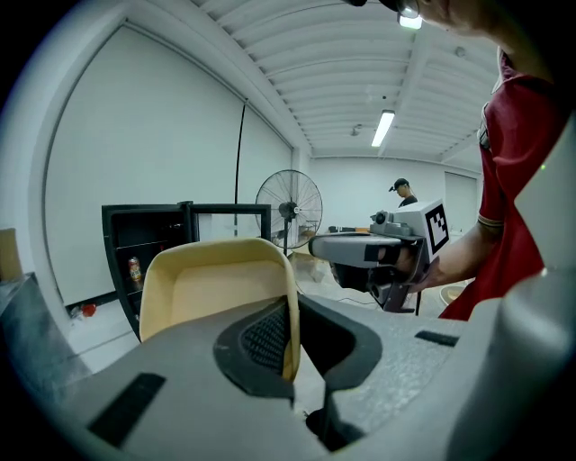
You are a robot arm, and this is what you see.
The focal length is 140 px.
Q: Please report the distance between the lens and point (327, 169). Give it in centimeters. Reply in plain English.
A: The distance from the camera to point (327, 169) is 355.7 cm.
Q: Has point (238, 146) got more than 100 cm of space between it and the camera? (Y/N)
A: Y
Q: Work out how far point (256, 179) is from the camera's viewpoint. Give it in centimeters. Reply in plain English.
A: Along the camera's viewing axis, point (256, 179) is 202.4 cm out.
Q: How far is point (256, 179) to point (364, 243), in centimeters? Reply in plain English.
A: The straight-line distance between point (256, 179) and point (364, 243) is 213.0 cm.
